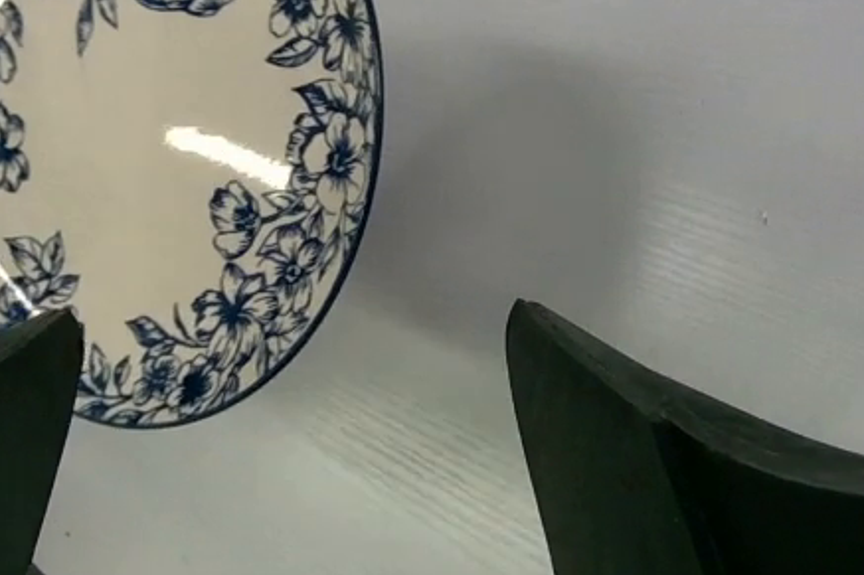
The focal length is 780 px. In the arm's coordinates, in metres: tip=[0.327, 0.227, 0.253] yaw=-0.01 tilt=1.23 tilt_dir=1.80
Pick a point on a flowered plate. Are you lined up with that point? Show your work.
Flowered plate: pixel (147, 26)
Going straight down, the gripper lands at: (606, 387)
Offset right in the picture ≈ -0.102 m
Offset up in the picture ≈ 0.122 m
Picture right, in the arm's axes = (cos(yaw), sin(yaw)) = (cos(-0.01), sin(-0.01)) = (1.000, -0.010)
Picture up, in the arm's axes = (-sin(yaw), cos(yaw)) = (0.010, 1.000)
Move = offset right × picture right + offset up × picture up = -0.102 × (1.000, -0.010) + 0.122 × (0.010, 1.000) = (-0.101, 0.123) m
New position = tip + move = (0.327, 0.227) + (-0.101, 0.123) = (0.226, 0.350) m
Distance to move = √((-0.101)² + 0.123²) = 0.159 m
Lined up (within 0.02 m)? 0.159 ≥ 0.02, so no
